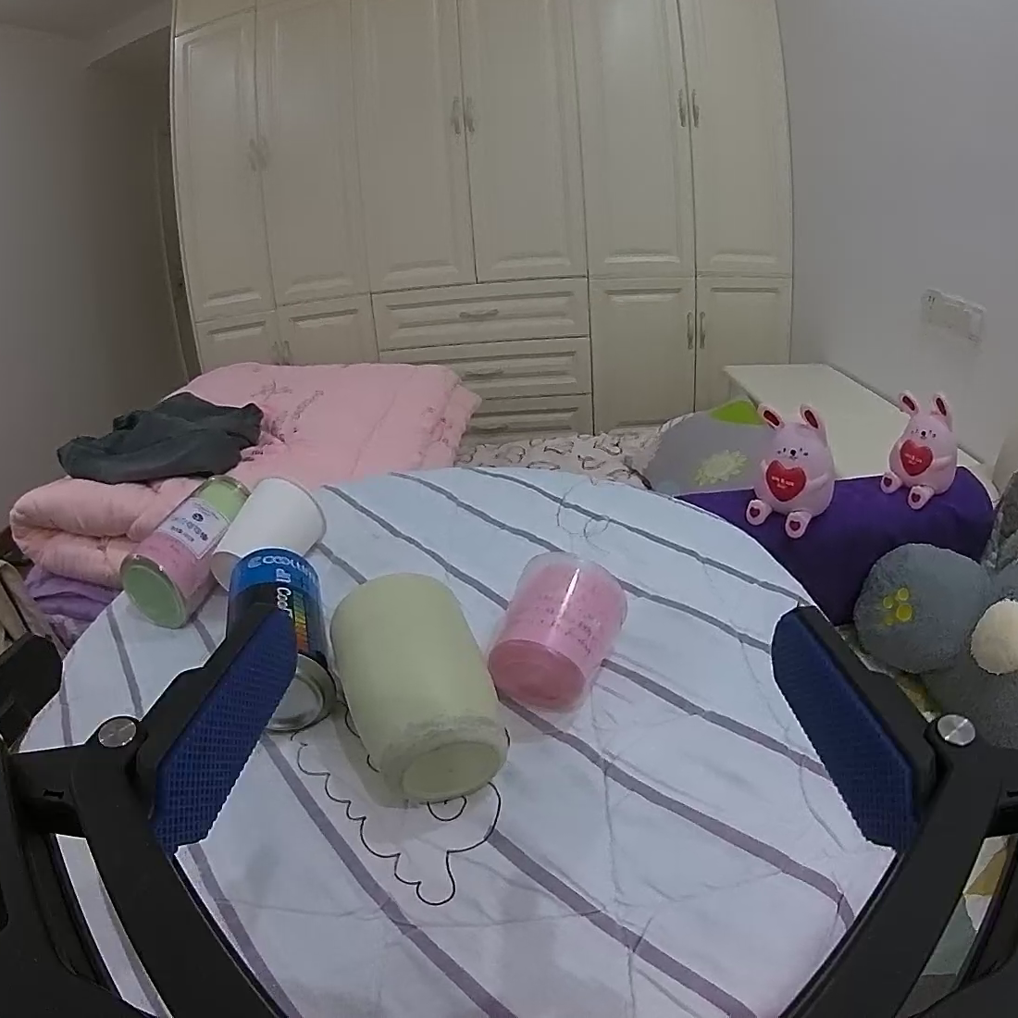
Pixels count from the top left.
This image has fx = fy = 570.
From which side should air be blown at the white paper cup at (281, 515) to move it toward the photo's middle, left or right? left
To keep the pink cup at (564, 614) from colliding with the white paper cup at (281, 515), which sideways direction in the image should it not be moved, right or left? left
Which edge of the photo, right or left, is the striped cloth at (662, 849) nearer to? right
